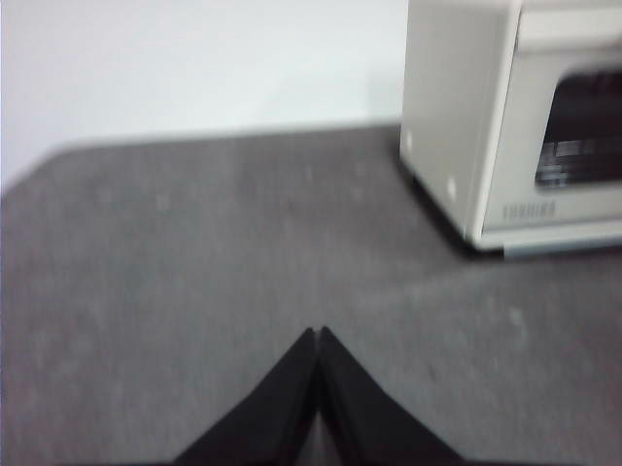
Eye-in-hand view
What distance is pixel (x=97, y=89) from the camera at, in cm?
65.3 cm

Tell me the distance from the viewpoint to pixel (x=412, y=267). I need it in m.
0.369 m

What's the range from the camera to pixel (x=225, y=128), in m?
0.706 m

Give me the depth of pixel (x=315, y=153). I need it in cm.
60.7 cm

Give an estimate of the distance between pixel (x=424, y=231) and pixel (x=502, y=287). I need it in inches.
3.8 in

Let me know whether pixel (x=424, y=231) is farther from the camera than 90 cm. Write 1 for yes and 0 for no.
0

